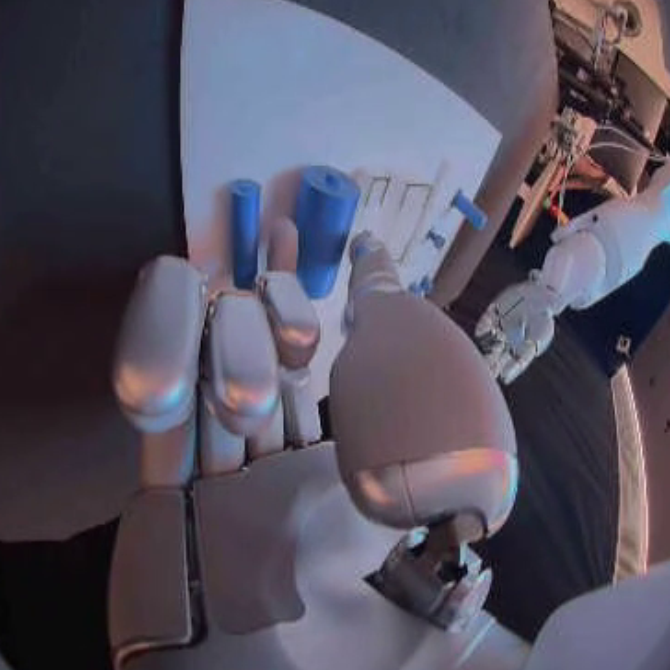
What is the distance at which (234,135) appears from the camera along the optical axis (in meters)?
0.089

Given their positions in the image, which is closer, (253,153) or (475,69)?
(253,153)

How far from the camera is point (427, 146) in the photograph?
0.179 metres

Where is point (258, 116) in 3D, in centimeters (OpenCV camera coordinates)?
(-3.4, -8.0, 9.1)

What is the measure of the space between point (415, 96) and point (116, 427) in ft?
0.969

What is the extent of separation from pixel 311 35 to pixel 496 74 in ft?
0.785

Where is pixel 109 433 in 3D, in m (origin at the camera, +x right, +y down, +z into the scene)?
(-0.170, 0.066, 0.135)

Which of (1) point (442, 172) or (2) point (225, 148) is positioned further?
(1) point (442, 172)

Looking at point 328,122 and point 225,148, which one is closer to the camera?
point 225,148

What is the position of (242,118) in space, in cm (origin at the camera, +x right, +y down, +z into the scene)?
(-4.1, -7.6, 8.7)

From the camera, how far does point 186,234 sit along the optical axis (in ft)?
0.339

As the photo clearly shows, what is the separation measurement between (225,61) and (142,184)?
0.177 feet

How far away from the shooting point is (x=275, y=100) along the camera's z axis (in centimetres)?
9.0

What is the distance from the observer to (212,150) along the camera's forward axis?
0.087m

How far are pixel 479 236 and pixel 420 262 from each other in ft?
1.008

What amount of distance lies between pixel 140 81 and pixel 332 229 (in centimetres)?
10.3

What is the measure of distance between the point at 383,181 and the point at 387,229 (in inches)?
1.57

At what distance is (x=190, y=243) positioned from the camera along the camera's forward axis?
4.22 inches

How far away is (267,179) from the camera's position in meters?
0.115

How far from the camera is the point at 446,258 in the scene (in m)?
0.409

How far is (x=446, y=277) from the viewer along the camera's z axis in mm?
490

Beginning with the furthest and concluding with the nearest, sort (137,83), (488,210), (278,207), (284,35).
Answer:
(488,210)
(278,207)
(284,35)
(137,83)

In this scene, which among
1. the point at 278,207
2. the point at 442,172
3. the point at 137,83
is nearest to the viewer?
the point at 137,83
